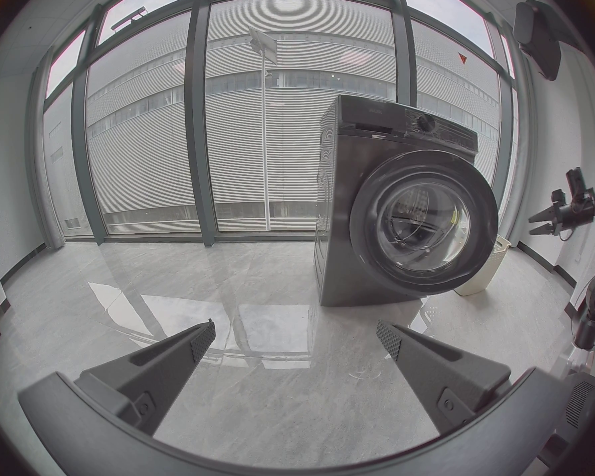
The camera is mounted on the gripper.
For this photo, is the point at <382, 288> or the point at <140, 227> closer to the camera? For the point at <382, 288> versus the point at <140, 227>, closer to the camera is the point at <382, 288>.
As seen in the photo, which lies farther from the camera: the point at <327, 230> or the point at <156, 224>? Between the point at <156, 224> and the point at <327, 230>, the one that lies farther from the camera is the point at <156, 224>.
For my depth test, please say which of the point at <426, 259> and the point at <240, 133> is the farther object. Comparing how far the point at <426, 259> and the point at <240, 133> are from the camera, the farther is the point at <240, 133>.
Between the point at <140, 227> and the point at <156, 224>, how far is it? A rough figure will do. The distance from the point at <156, 224> to the point at <140, 227> is 9 in.
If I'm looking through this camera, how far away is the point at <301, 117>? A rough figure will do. Looking through the camera, the point at <301, 117> is about 40 in away.
